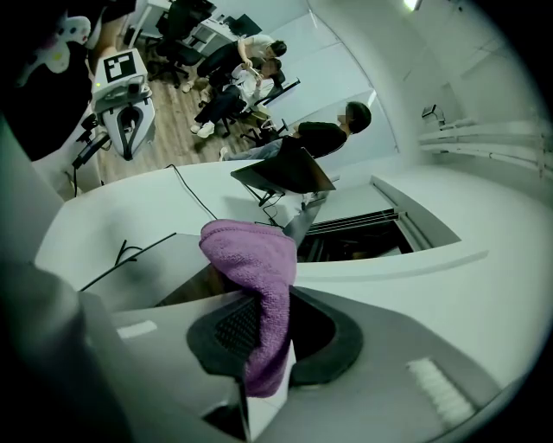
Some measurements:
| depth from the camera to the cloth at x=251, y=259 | 10 cm |
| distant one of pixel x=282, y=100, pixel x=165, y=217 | pixel x=282, y=100 |
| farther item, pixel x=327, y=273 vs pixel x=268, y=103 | pixel x=268, y=103 |
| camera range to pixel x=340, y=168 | 229 cm |
